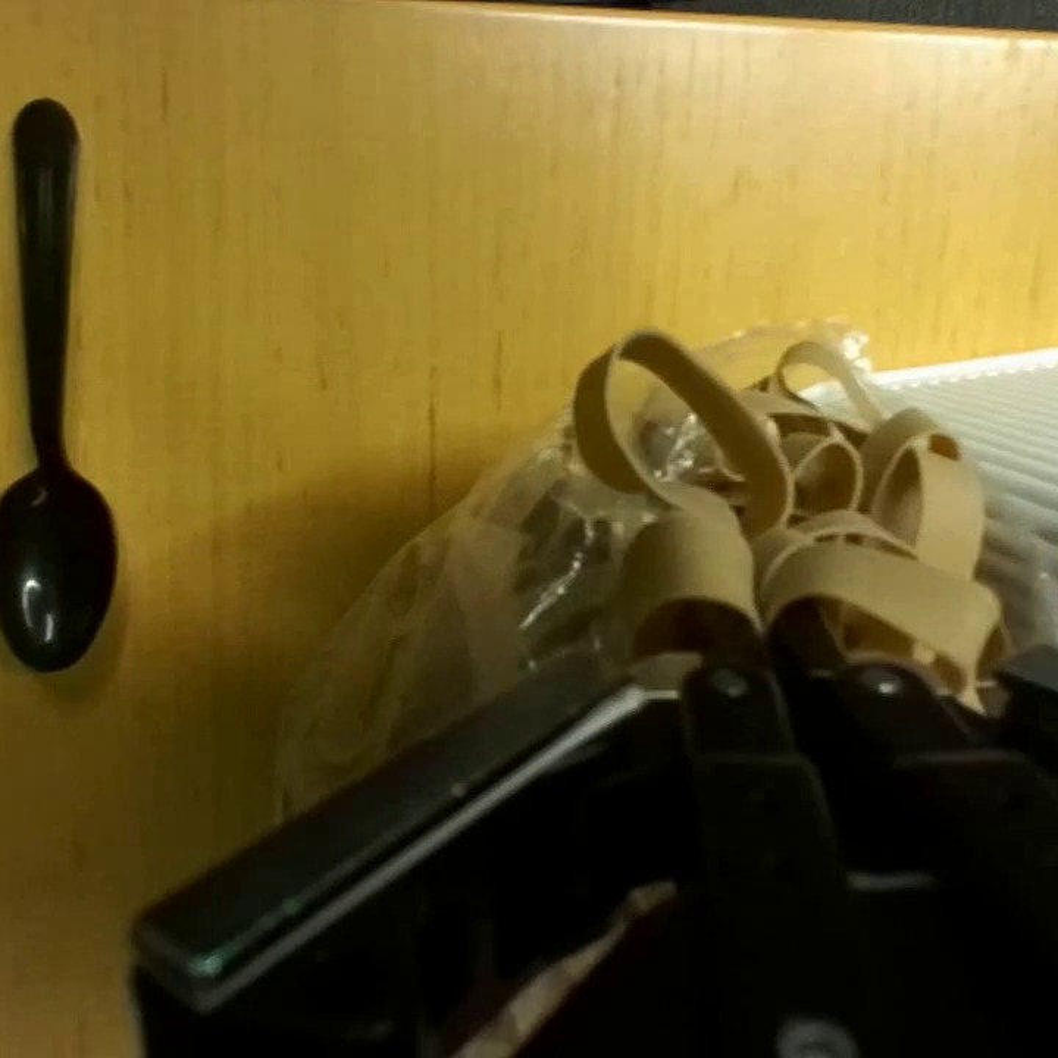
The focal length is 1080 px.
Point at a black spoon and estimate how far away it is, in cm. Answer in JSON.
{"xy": [52, 573], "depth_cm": 29.9}
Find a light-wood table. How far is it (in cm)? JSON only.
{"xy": [212, 193], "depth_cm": 29.9}
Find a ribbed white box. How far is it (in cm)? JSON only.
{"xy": [1005, 428], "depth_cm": 26.5}
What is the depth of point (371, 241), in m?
0.307
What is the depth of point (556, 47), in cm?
30.4
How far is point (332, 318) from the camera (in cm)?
31.0
